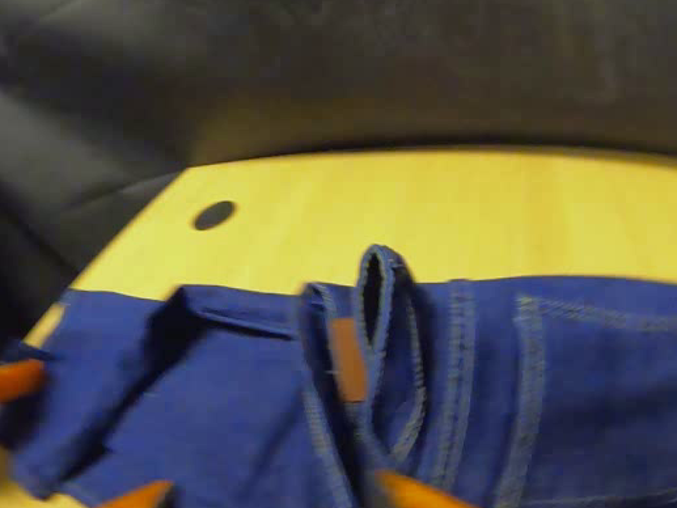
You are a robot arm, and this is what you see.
How long would a straight line from the surface at (296, 190) to the surface at (300, 56) be? Reply in plain English. Answer: It comes to 6.3 inches.
How long would a straight line from the surface at (231, 79) to the surface at (72, 474) be? Reply in plain English. Answer: It comes to 17.4 inches.
How long would a straight line from the surface at (54, 413) to the surface at (252, 489) be? Reply in plain English. Answer: It comes to 6.9 inches.
How far does the camera sit from the surface at (231, 79)? Reply in plain English. Answer: The surface at (231, 79) sits about 16.3 inches away.
